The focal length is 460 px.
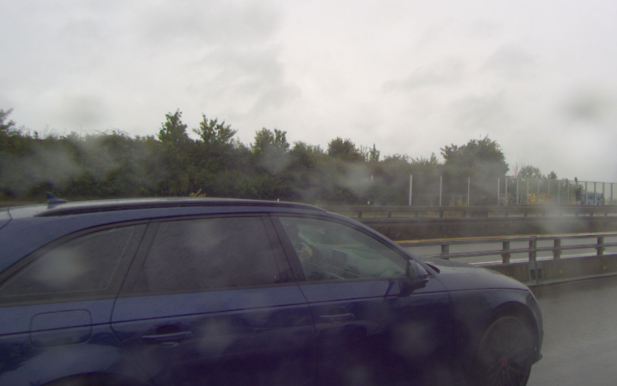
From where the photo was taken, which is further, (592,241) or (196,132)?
(196,132)

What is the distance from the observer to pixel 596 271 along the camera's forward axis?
9.31m

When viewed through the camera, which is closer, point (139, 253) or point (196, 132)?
point (139, 253)

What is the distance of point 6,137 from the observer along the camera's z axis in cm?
3395

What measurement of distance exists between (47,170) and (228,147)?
14.6m

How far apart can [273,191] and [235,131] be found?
635 cm

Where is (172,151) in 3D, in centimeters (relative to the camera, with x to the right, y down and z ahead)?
(-1139, -331, 3788)

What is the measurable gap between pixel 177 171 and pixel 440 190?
28094mm

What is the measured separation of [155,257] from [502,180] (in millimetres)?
55758

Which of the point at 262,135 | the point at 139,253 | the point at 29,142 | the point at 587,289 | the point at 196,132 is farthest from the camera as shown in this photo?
the point at 262,135

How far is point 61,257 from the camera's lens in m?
2.16

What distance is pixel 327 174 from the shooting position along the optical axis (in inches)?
1819

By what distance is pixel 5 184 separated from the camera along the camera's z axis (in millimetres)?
30738

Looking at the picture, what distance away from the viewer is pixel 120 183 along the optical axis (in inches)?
1383

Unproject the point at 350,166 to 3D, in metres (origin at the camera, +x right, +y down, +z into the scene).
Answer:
(4.55, -2.81, 49.67)

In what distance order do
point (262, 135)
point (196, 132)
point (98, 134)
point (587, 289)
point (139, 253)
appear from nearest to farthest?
point (139, 253)
point (587, 289)
point (98, 134)
point (196, 132)
point (262, 135)

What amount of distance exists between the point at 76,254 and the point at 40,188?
3532 cm

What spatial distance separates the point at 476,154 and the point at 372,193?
715 inches

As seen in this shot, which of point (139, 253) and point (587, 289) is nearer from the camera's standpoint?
point (139, 253)

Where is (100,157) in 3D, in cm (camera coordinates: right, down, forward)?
(-1614, -267, 3521)

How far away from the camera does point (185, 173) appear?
37741 millimetres

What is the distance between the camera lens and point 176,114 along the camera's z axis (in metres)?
40.0

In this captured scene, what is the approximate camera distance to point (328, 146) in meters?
56.5
